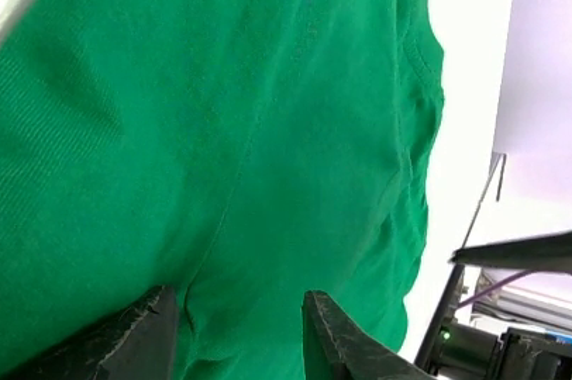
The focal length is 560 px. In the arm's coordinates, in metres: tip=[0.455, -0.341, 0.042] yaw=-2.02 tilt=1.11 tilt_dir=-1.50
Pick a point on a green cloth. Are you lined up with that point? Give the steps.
Green cloth: pixel (204, 117)
Where the gripper would land if lowered vertically: (194, 288)
Gap right in the picture ≈ 0.002 m
Gap up in the picture ≈ 0.048 m
Picture right, in the arm's axes = (cos(yaw), sin(yaw)) = (cos(-2.02), sin(-2.02)) = (-0.434, -0.901)
Picture up, in the arm's axes = (-sin(yaw), cos(yaw)) = (0.901, -0.434)
Move = gap right * picture right + gap up * picture up = 0.002 * (-0.434, -0.901) + 0.048 * (0.901, -0.434) = (0.042, -0.023) m
Goal = tip + move = (0.455, -0.341) + (0.042, -0.023) = (0.497, -0.364) m
Distance to move = sqrt(0.042^2 + (-0.023)^2) = 0.048 m
Lined up (within 0.02 m)? 0.048 >= 0.02, so no
